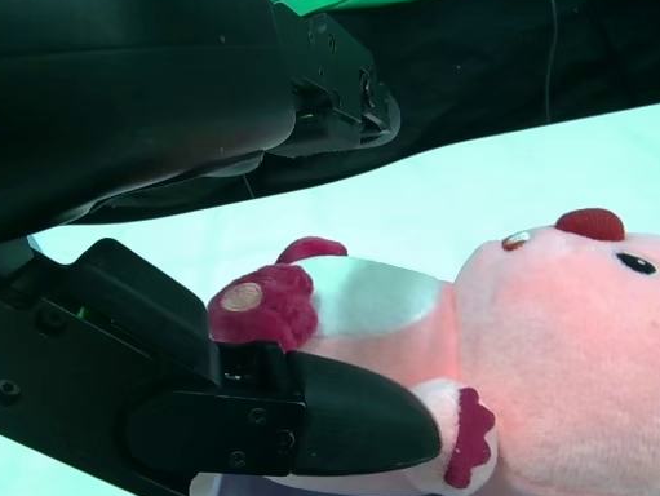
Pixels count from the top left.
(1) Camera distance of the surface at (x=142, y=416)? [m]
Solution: 0.082 m
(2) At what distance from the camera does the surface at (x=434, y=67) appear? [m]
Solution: 0.720 m
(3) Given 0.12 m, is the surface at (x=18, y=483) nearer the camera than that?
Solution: No
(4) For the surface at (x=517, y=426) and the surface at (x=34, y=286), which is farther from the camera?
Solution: The surface at (x=517, y=426)
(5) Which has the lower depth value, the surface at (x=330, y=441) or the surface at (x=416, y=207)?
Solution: The surface at (x=330, y=441)
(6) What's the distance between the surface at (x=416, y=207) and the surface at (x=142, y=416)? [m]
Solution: 0.350 m
